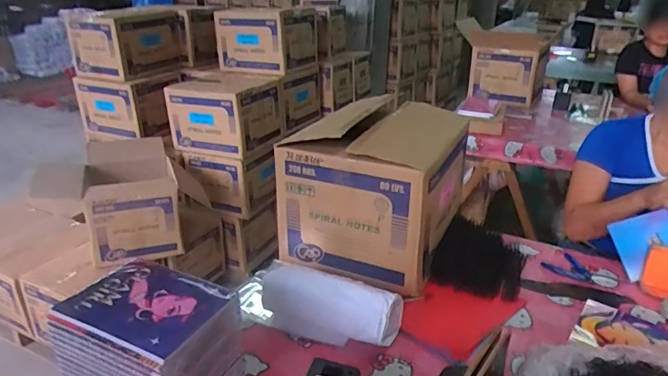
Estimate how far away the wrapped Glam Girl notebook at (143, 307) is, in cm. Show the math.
Edge pixels: (49, 332), (236, 300)
Physical span ≈ 25.3 cm
Span in the image = √((236 − 49)² + (332 − 300)²) = 190 px
Focal length ≈ 490 px
Depth = focal length × physical span / span in the image = 490 × 25.3 / 190 = 65.2 cm
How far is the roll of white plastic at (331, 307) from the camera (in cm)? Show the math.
Edge pixels: (241, 286), (399, 328)
Physical span ≈ 31.8 cm
Span in the image = √((399 − 241)² + (328 − 286)²) = 163 px
Depth = focal length × physical span / span in the image = 490 × 31.8 / 163 = 95.6 cm
